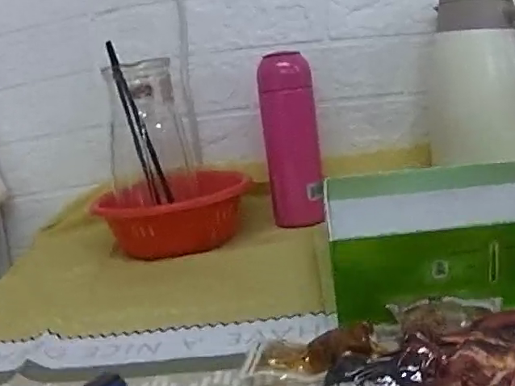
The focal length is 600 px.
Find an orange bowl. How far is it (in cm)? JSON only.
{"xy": [202, 220], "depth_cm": 61.3}
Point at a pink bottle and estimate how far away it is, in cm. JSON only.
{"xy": [287, 107], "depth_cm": 66.4}
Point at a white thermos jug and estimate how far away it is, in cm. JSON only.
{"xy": [484, 100], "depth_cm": 63.9}
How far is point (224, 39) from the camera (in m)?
0.723
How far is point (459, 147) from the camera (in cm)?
66.6
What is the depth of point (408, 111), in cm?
76.0
